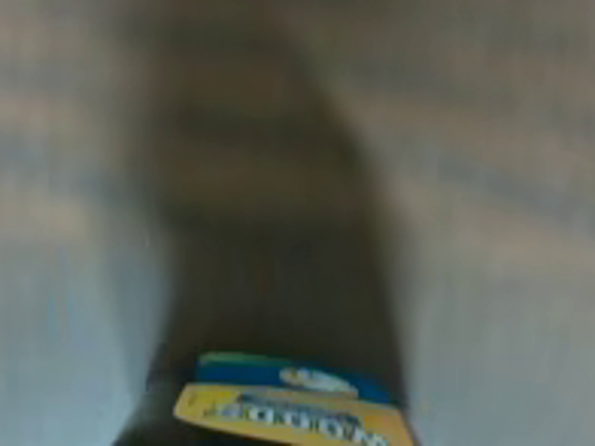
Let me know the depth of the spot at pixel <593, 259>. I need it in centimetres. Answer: 19.1 cm
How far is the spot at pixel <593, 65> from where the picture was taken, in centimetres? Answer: 18.9 cm
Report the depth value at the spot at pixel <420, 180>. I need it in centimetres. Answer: 18.9 cm
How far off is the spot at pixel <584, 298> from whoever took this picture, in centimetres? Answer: 19.1 cm
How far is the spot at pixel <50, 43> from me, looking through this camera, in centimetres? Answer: 18.5 cm
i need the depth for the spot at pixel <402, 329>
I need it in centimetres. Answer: 19.0 cm
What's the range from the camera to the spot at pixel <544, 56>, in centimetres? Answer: 18.9 cm
